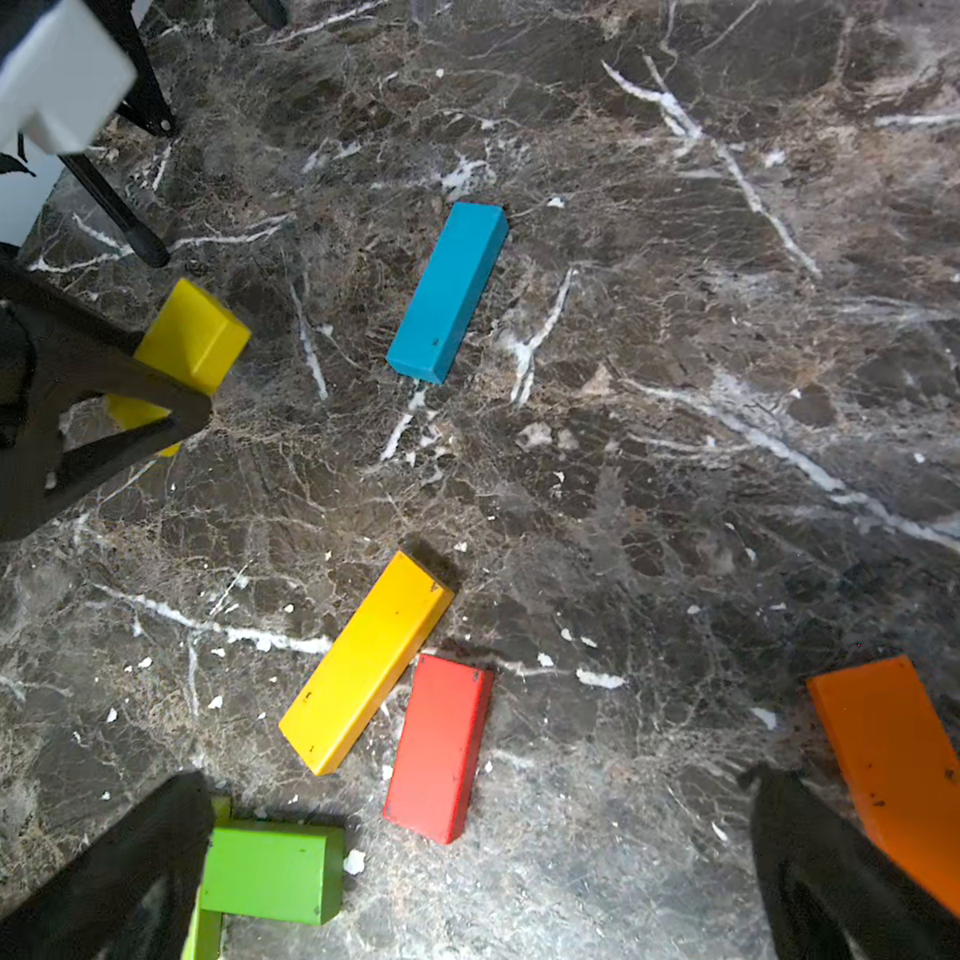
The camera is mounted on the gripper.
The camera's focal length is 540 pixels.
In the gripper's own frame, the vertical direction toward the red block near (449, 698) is down.
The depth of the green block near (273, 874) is 0.22 m.
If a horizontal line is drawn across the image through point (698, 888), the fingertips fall above it.
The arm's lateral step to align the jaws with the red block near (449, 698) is 0.01 m left.
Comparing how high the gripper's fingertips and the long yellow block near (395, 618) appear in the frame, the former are lower.
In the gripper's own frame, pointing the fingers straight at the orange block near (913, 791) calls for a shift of 0.13 m right and 0.06 m down.
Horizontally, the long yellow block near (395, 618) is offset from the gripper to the left.
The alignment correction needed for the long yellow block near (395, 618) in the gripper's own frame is 0.03 m left and 0.06 m down.
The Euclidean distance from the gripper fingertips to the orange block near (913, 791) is 0.15 m.
